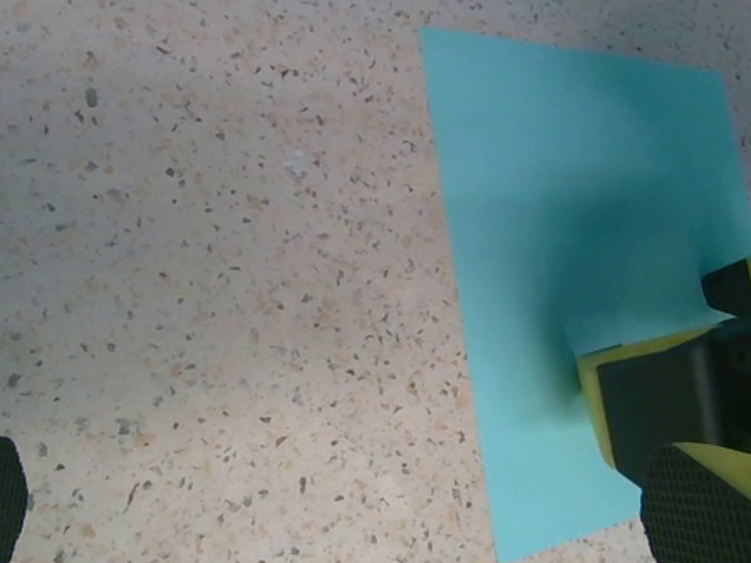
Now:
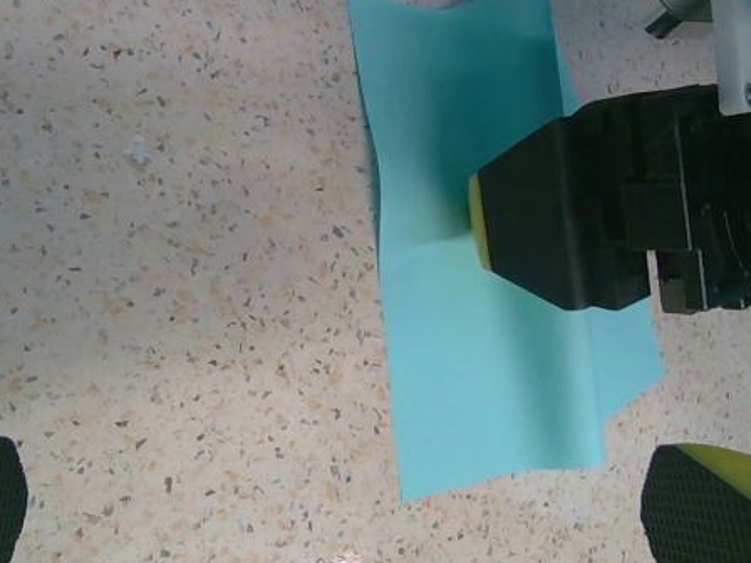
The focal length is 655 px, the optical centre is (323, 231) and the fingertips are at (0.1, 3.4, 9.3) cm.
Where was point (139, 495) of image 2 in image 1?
[276, 490]
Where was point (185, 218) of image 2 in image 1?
[334, 231]
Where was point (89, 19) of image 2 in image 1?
[262, 40]
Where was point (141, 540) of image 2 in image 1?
[275, 534]
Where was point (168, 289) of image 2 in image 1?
[315, 296]
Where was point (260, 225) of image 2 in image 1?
[401, 245]
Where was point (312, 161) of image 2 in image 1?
[453, 188]
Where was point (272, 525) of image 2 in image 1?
[394, 539]
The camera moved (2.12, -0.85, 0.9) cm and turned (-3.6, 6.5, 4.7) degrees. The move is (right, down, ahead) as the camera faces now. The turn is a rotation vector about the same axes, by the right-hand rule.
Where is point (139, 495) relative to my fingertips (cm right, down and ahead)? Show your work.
Match in image 1: (276, 490)
Lens distortion: small
Without the rotation = (276, 490) rotated by (3.6, -6.5, -4.7) degrees = (222, 452)
Shift in x = 222 - 139 = 83 px
Pixels from centre = 222 - 323 = -101 px
Depth = (focal length × move right - pixels from centre × move ahead) / shift = (655 × 2.12 - (-101) × 0.9) / 83 = (1388.6 - (-90.9)) / 83 = 1479.5 / 83 = 17.8 cm
Right of the camera = (x - centre x) × depth / focal length = (139 - 323) × 17.8 / 655 = -5.0 cm
Down from the camera = (y - centre y) × depth / focal length = (495 - 231) × 17.8 / 655 = 7.2 cm
From the fingertips = (right, down, depth) - fingertips = (-5.0, 7.2, 17.8) - (0.1, 3.4, 9.3) = (-5.1, 3.8, 8.5) cm
Would closing now pinch that exact spot? no
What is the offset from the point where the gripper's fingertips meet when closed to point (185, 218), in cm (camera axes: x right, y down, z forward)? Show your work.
Match in image 1: (334, 231)
Lens distortion: small
Without the rotation = (334, 231) rotated by (3.6, -6.5, -4.7) degrees = (258, 192)
Shift in x = 258 - 185 = 73 px
Pixels from centre = 258 - 323 = -65 px
Depth = (focal length × move right - pixels from centre × move ahead) / shift = (655 × 2.12 - (-65) × 0.9) / 73 = (1388.6 - (-58.5)) / 73 = 1447.1 / 73 = 19.8 cm
Right of the camera = (x - centre x) × depth / focal length = (185 - 323) × 19.8 / 655 = -4.2 cm
Down from the camera = (y - centre y) × depth / focal length = (218 - 231) × 19.8 / 655 = -0.4 cm
From the fingertips = (right, down, depth) - fingertips = (-4.2, -0.4, 19.8) - (0.1, 3.4, 9.3) = (-4.3, -3.8, 10.5) cm
Would closing now pinch that exact spot? no
